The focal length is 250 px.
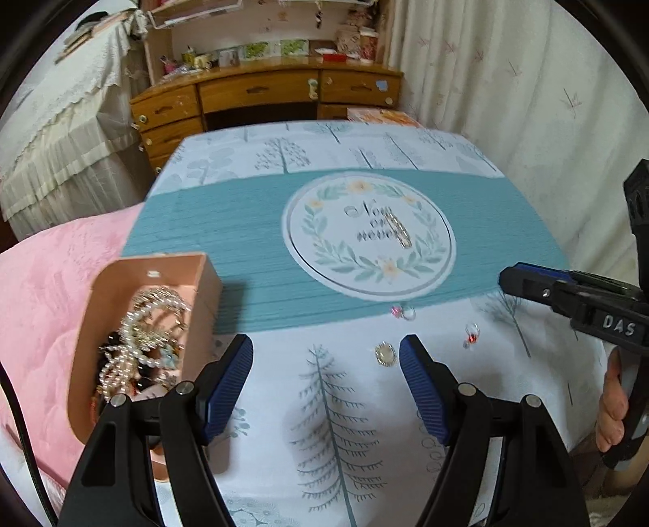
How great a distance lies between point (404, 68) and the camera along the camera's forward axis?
761mm

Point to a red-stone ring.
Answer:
(471, 335)

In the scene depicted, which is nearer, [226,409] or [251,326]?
[226,409]

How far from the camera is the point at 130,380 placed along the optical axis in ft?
0.485

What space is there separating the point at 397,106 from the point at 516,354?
1.069 metres

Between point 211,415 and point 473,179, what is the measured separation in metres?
0.478

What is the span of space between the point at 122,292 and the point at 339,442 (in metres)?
0.251

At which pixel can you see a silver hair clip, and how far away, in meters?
(400, 231), 0.273 meters

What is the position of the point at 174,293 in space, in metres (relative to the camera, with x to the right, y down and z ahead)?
(-0.144, 0.018, 0.210)

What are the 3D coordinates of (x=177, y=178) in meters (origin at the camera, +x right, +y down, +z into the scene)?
(-0.235, -0.155, 0.331)

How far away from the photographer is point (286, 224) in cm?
27.3

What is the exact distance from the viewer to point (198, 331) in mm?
168

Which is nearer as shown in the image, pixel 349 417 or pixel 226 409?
pixel 226 409

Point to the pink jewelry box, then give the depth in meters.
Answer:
[199,292], 0.172 meters

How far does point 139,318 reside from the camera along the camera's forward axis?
0.595ft

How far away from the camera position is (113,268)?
18.1 centimetres

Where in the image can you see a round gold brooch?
(384,354)

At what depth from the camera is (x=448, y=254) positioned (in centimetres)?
25.8

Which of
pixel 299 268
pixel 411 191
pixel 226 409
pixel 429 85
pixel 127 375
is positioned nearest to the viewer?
pixel 226 409

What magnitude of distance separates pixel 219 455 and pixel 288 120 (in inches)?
43.87

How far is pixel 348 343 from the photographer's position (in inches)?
7.82

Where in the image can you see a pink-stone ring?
[404, 312]
